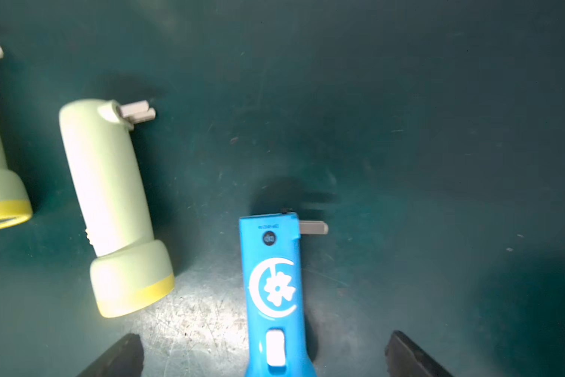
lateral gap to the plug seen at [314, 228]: right 37 mm
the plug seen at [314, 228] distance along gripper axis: 79 mm
